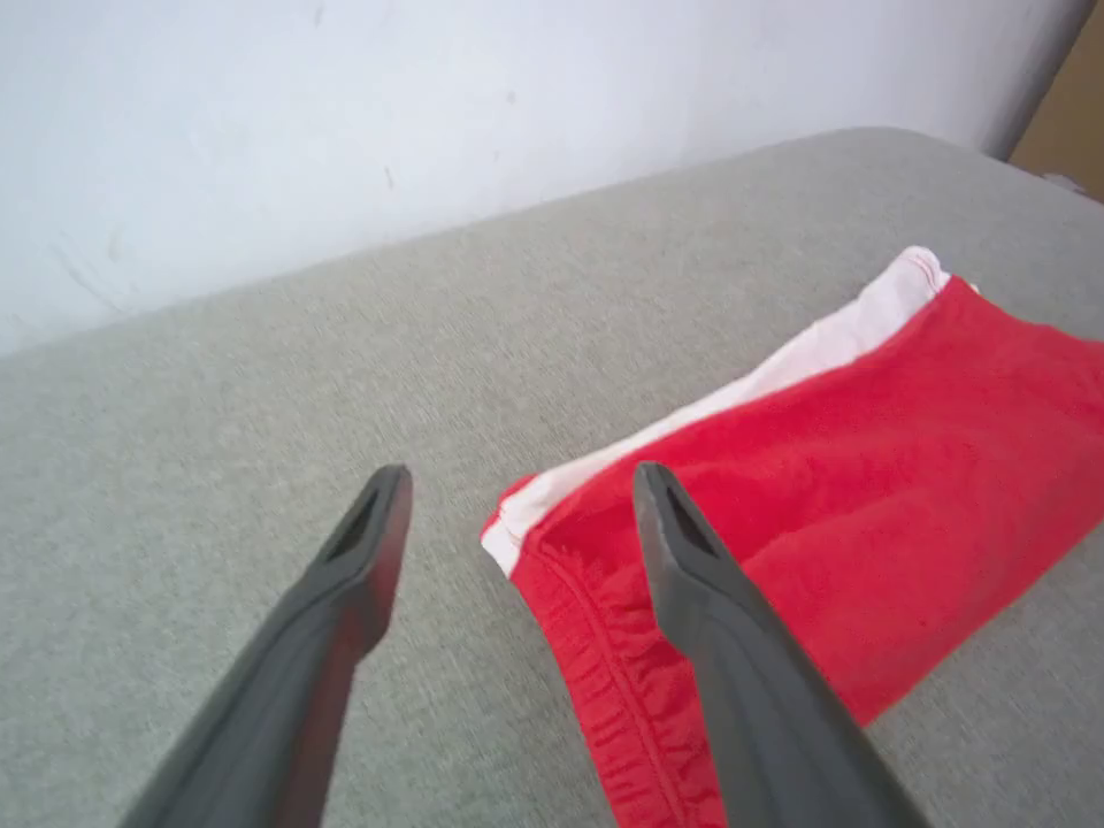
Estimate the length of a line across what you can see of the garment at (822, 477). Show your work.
Physical size ≈ 15.3 cm
Edges: (757, 368), (934, 665)
Size in pixels = √((934 - 757)² + (665 - 368)²) = 346 px
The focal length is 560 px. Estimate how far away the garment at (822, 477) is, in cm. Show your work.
Distance from the camera = focal length × physical size / size in pixels = 560 × 15.3 / 346 = 24.8 cm
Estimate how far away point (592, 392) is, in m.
0.297
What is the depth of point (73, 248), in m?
0.422
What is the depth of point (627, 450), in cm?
26.1
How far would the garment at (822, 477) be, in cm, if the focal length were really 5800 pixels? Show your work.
Distance from the camera = focal length × physical size / size in pixels = 5800 × 15.3 / 346 = 256.5 cm
